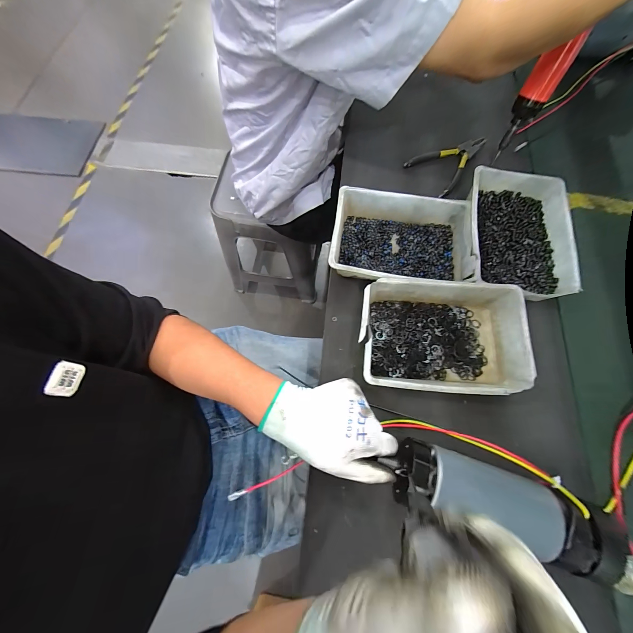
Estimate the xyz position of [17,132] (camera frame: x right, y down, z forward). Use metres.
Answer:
(-1.586, -0.978, 1.422)

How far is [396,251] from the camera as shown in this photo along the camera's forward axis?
43.2 centimetres

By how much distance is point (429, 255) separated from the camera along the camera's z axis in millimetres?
428

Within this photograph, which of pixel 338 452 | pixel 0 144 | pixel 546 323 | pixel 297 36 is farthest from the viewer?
pixel 0 144

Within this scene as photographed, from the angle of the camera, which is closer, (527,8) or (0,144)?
(527,8)

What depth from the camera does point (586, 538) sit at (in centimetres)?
25.5

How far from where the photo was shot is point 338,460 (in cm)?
28.3

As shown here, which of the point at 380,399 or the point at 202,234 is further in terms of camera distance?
the point at 202,234

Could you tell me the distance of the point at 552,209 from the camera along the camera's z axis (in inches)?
16.68

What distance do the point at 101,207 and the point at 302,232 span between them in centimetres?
137.4

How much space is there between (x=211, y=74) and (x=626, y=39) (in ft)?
7.46

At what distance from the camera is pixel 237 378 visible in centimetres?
31.8

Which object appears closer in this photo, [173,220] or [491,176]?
[491,176]

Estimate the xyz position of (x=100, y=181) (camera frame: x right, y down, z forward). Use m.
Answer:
(-1.180, -0.739, 1.467)

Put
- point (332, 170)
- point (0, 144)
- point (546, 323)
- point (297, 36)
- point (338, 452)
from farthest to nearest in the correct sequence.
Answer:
point (0, 144) > point (332, 170) > point (546, 323) > point (297, 36) > point (338, 452)

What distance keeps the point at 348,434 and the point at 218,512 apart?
0.29 meters

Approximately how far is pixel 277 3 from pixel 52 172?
1.80 metres

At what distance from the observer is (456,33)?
31.7 centimetres

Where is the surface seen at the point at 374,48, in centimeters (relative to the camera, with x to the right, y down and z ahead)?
(7.1, -33.3, 33.2)

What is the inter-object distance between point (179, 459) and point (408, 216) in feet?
1.59

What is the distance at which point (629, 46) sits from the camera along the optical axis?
56.1 centimetres

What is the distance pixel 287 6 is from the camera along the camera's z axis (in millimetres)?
319

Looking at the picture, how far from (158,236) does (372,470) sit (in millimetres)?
1574
